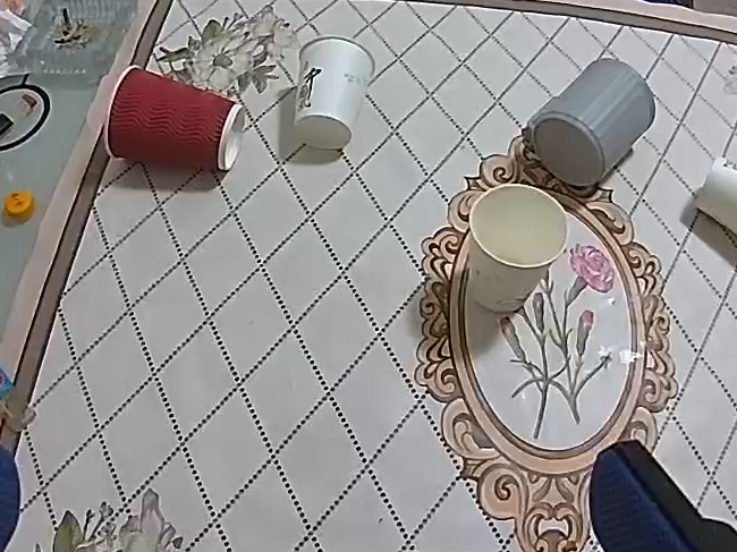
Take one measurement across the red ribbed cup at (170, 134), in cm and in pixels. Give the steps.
Physical size ≈ 7.9 cm
Endpoints: (161, 169), (185, 84)
Size in the image = sqrt((185 - 161)^2 + (169 - 84)^2) = 88 px
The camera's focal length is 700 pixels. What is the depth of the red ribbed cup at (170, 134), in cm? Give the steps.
Depth = focal length * physical size / size in the image = 700 * 7.9 / 88 = 62.8 cm
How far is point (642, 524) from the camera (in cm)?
9.1
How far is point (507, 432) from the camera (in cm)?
48.6
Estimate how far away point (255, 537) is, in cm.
45.3
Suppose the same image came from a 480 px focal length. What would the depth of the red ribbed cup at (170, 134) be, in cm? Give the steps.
Depth = focal length * physical size / size in the image = 480 * 7.9 / 88 = 43.1 cm
